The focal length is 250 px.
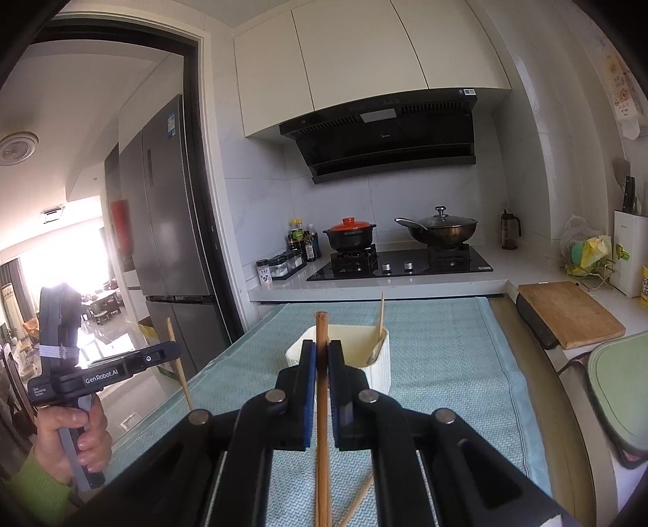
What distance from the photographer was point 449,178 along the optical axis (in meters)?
1.098

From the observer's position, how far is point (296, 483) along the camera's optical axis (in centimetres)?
27.2

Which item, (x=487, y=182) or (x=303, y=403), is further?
(x=487, y=182)

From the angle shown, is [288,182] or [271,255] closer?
[271,255]

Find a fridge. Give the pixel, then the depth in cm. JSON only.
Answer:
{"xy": [170, 227], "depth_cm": 108.0}

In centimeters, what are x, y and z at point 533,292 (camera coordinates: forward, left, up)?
(48.6, -57.2, -3.3)

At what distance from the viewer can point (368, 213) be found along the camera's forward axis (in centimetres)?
133.4

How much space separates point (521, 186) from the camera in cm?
79.1

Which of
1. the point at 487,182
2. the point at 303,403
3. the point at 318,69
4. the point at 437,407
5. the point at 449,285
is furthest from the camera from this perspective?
the point at 487,182

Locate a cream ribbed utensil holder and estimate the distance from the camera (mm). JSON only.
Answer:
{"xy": [379, 371], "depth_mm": 364}

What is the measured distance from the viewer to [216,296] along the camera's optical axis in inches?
41.93

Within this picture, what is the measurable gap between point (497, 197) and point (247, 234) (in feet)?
4.218

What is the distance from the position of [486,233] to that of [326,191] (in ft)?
3.061

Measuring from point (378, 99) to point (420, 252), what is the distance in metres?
0.750

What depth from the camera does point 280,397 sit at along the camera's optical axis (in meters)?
0.076

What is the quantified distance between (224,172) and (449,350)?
1.034 meters

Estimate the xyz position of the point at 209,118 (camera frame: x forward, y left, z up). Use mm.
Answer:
(805, 467, 683)

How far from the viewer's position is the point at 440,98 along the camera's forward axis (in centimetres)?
69.8

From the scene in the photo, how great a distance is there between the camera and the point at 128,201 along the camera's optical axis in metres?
1.224

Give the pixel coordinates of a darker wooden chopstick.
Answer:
(323,426)
